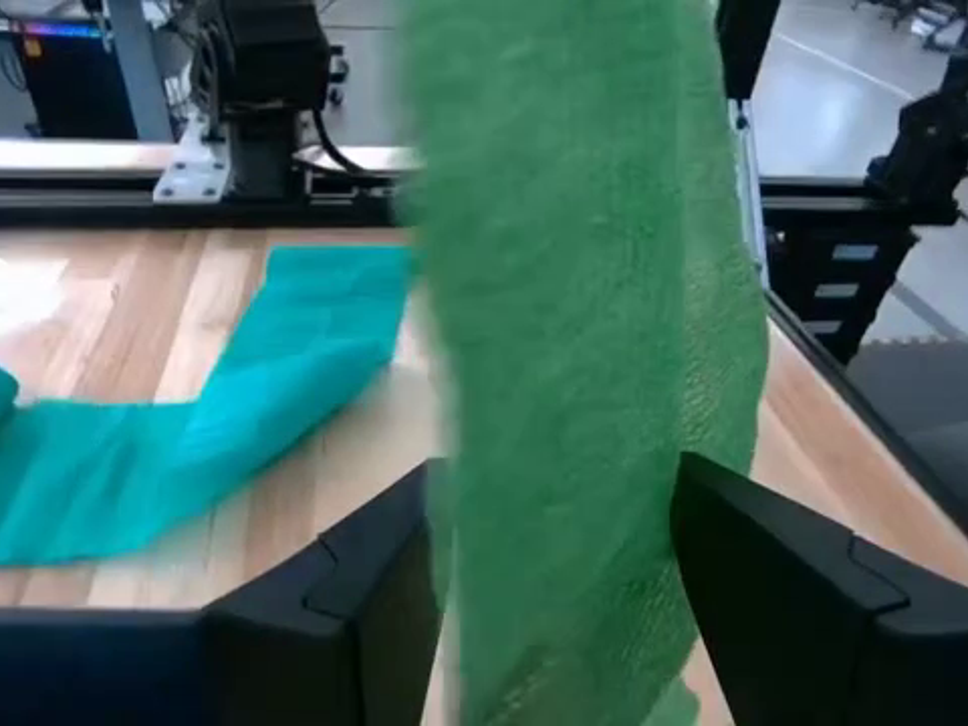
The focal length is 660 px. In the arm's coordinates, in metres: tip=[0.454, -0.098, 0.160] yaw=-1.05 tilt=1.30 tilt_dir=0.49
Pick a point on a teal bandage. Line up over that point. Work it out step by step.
Teal bandage: pixel (150, 454)
Where the gripper would land: (556, 482)
Gap right in the image: about -0.169 m
Gap up in the image: about 0.162 m
Image right, in the arm's axes = (cos(yaw), sin(yaw)) = (cos(-1.05), sin(-1.05)) = (0.498, -0.867)
Image up, in the arm's axes = (-sin(yaw), cos(yaw)) = (0.867, 0.498)
Move = gap right * image right + gap up * image up = -0.169 * (0.498, -0.867) + 0.162 * (0.867, 0.498) = (0.056, 0.227) m
Target = tip + move = (0.454, -0.098) + (0.056, 0.227) = (0.510, 0.129) m
Length of the move = sqrt(0.056^2 + 0.227^2) = 0.234 m
Lined up before moving (within 0.02 m)? 0.234 >= 0.02, so no
